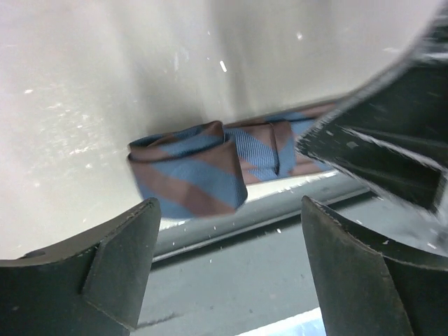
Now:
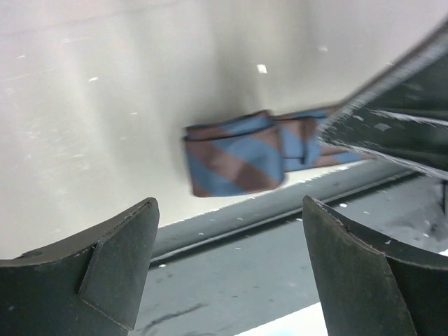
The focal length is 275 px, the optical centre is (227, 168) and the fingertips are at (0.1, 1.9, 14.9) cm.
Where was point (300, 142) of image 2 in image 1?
[272, 151]
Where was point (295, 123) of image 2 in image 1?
[265, 128]
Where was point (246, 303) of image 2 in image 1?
[223, 314]
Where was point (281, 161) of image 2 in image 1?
[239, 179]
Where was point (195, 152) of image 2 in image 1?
[140, 172]
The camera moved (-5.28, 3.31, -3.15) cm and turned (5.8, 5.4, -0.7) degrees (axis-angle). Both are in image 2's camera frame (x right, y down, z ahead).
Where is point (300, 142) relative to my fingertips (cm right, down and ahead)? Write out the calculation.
Match in image 1: (272, 151)
Lens distortion: small
Without the rotation = (272, 151) rotated by (-5.8, -5.4, 0.7) degrees = (246, 179)
Parallax in x = 246 - 300 = -54 px
Pixels from centre = 246 - 227 = 19 px
Depth = (focal length * move right - pixels from centre * move ahead) / parallax = (275 * (-5.28) - 19 * (-3.15)) / (-54) = (-1452 - (-59.85)) / (-54) = -1392.15 / (-54) = 25.8 cm
Right of the camera = (x - centre x) * depth / focal length = (300 - 227) * 25.8 / 275 = 6.8 cm
Down from the camera = (y - centre y) * depth / focal length = (142 - 168) * 25.8 / 275 = -2.4 cm
Offset = (right, down, depth) - fingertips = (6.8, -2.4, 25.8) - (0.1, 1.9, 14.9) = (6.7, -4.3, 10.9) cm
Would closing now pinch that exact spot? no
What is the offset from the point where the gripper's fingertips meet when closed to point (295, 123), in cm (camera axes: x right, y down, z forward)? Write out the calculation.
Match in image 1: (265, 128)
Lens distortion: small
Without the rotation = (265, 128) rotated by (-5.8, -5.4, 0.7) degrees = (239, 157)
Parallax in x = 239 - 295 = -56 px
Pixels from centre = 239 - 227 = 12 px
Depth = (focal length * move right - pixels from centre * move ahead) / parallax = (275 * (-5.28) - 12 * (-3.15)) / (-56) = (-1452 - (-37.8)) / (-56) = -1414.2 / (-56) = 25.3 cm
Right of the camera = (x - centre x) * depth / focal length = (295 - 227) * 25.3 / 275 = 6.3 cm
Down from the camera = (y - centre y) * depth / focal length = (123 - 168) * 25.3 / 275 = -4.1 cm
Offset = (right, down, depth) - fingertips = (6.3, -4.1, 25.3) - (0.1, 1.9, 14.9) = (6.2, -6.0, 10.4) cm
Would closing now pinch that exact spot? no
